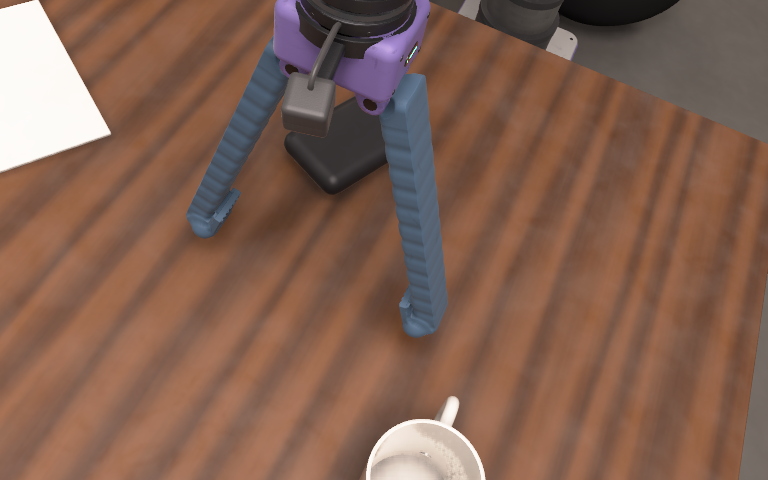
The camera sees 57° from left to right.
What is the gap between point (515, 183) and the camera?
802mm

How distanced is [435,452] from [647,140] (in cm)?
49.2

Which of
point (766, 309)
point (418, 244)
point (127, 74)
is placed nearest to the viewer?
point (418, 244)

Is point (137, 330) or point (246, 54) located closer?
point (137, 330)

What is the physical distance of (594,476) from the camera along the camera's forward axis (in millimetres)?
643

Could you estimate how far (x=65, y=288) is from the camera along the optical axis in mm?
657

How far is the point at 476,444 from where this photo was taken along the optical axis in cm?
64.1

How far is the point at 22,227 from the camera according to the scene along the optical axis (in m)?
0.68

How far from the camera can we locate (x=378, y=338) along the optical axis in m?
0.68

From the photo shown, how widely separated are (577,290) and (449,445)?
0.26 metres

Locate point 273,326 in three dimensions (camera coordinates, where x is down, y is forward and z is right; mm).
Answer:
(82, 669, -104)

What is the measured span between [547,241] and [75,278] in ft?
1.57

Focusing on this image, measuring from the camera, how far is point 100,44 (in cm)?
81.3

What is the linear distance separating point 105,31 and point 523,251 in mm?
541

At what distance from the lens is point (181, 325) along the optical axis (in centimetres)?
65.6

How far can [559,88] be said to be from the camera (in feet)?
2.92

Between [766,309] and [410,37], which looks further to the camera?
[766,309]

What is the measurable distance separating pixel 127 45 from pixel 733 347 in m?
0.74

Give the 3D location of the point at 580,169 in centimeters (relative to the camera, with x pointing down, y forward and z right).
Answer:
(-8.2, 82.7, 22.9)

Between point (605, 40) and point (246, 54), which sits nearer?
point (246, 54)

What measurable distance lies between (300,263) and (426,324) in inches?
6.16

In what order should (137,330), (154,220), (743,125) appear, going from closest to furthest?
(137,330)
(154,220)
(743,125)

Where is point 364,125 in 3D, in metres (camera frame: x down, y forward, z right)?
(-0.125, 0.772, -0.021)
